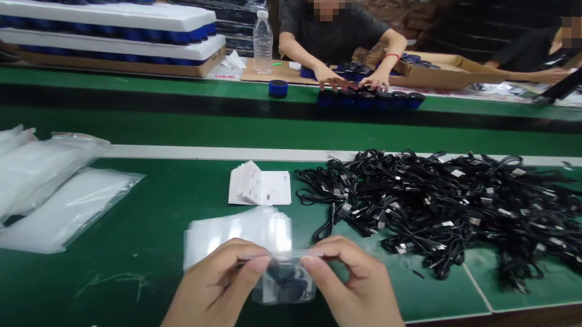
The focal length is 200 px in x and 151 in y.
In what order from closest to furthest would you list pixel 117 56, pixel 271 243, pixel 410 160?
1. pixel 271 243
2. pixel 410 160
3. pixel 117 56

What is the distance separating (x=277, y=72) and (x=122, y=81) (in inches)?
20.02

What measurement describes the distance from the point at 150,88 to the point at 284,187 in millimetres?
629

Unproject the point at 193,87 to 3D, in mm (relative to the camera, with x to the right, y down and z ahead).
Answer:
(-324, -340, 642)

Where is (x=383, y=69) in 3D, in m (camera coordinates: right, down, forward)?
(0.330, -0.443, 0.632)

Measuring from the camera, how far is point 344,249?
18.6 centimetres

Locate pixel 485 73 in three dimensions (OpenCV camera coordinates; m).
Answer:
(0.772, -0.469, 0.678)

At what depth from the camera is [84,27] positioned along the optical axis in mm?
533

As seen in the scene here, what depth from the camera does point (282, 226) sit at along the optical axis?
30.4cm

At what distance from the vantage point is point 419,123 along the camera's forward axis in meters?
0.787

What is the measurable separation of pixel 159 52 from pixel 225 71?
0.655 ft

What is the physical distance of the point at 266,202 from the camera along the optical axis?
337 millimetres

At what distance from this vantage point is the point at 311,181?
36.1cm

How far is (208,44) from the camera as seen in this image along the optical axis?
0.622 m

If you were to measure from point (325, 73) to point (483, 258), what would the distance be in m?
0.632

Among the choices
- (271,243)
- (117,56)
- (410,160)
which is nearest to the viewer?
(271,243)

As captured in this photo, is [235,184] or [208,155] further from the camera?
[208,155]

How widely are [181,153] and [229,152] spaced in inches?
3.63

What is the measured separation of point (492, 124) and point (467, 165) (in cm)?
97.6

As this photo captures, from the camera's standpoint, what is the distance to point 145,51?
0.566 meters

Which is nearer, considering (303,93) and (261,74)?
(303,93)

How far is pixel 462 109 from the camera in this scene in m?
0.693

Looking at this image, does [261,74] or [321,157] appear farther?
[261,74]
